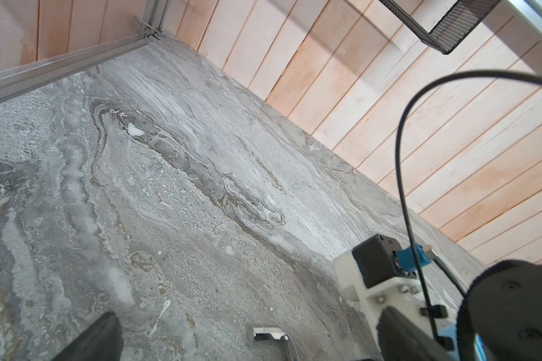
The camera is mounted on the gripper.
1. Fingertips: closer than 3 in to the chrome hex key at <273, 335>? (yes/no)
No
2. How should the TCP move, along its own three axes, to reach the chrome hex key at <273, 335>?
1.0 in right, 6.2 in down, 4.0 in forward
